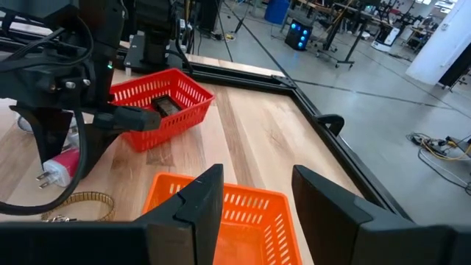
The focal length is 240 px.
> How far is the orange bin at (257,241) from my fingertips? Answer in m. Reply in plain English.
Around 0.209 m to the orange bin at (257,241).
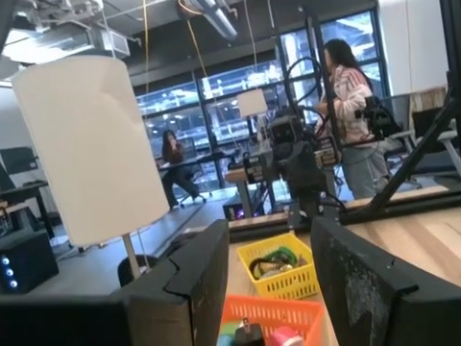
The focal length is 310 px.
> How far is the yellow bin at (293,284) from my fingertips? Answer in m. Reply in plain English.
Around 0.401 m to the yellow bin at (293,284).
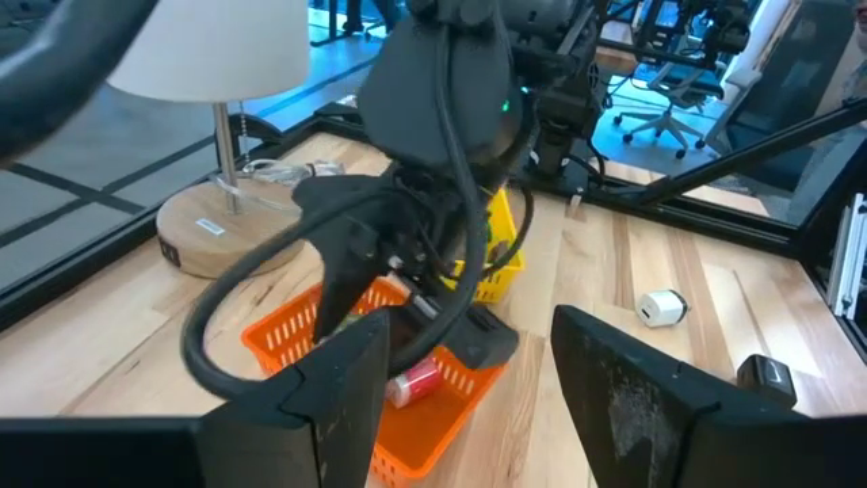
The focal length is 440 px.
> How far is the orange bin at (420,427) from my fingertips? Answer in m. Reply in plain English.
Around 0.236 m to the orange bin at (420,427).
